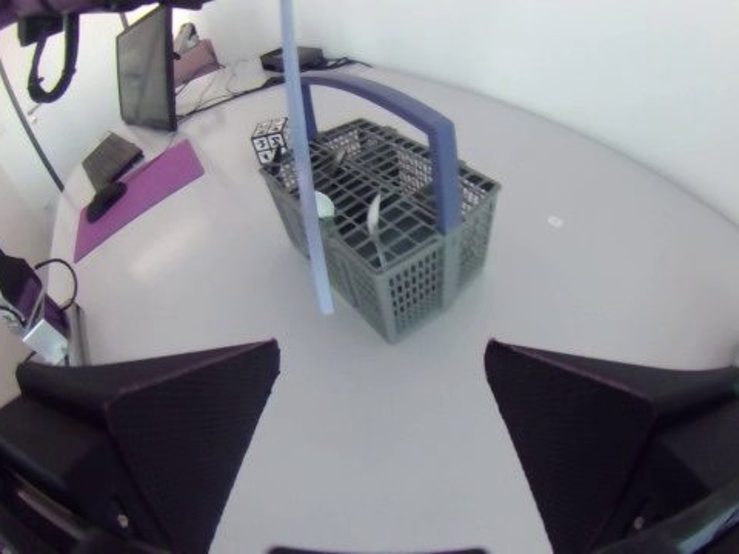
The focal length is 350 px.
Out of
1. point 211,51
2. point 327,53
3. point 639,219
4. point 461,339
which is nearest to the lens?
point 461,339

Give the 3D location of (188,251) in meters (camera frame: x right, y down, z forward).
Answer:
(-0.276, -0.036, 0.482)

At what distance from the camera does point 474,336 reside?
0.335 m

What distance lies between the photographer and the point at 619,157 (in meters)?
0.479

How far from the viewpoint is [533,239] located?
399mm

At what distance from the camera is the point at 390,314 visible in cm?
29.7

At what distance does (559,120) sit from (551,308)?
1.477 feet

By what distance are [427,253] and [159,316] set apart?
0.369 metres

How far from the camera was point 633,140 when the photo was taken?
46.1 centimetres

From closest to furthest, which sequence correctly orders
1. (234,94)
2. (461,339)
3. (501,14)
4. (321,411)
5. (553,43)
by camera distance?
(321,411) → (461,339) → (553,43) → (501,14) → (234,94)

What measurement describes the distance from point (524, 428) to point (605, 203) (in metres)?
0.476

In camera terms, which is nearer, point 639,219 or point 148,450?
point 148,450

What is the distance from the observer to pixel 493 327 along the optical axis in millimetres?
337

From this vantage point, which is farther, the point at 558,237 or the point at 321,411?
the point at 558,237

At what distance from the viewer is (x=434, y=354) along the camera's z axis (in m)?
0.330

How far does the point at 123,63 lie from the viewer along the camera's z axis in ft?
2.908

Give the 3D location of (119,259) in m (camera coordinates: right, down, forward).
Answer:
(-0.445, -0.025, 0.506)

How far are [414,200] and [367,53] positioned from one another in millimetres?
823

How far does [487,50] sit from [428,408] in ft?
2.244

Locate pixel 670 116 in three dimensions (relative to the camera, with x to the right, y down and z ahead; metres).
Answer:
(0.495, -0.260, 0.369)

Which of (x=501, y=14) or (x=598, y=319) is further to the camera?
(x=501, y=14)

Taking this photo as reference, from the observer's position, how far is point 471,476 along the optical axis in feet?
0.826

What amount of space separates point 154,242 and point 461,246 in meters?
0.499
